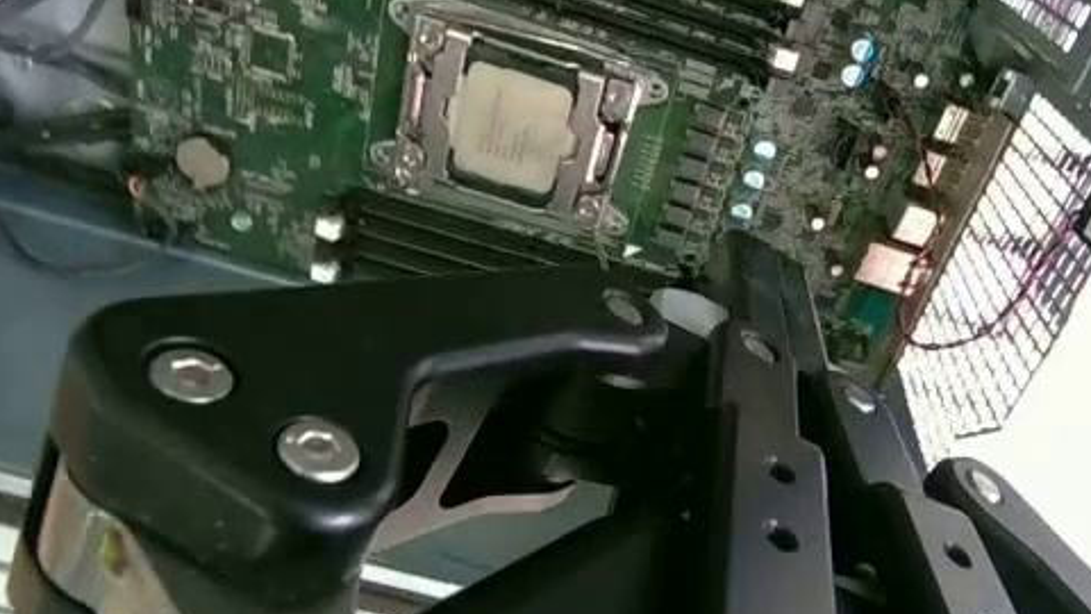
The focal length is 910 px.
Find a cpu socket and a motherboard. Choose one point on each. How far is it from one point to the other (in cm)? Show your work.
Cpu socket: pixel (517, 112), depth ≈ 32.8 cm
Motherboard: pixel (442, 39), depth ≈ 31.7 cm
Offset in the image plane ≈ 3.4 cm
Depth offset = 32.8 - 31.7 = 1.1 cm
Straight-line distance = √(offset in the image plane² + depth offset²) = √(3.4² + 1.1²) = 3.6 cm
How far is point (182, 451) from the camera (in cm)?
6.6
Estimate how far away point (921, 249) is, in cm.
32.8
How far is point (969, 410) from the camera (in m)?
0.25
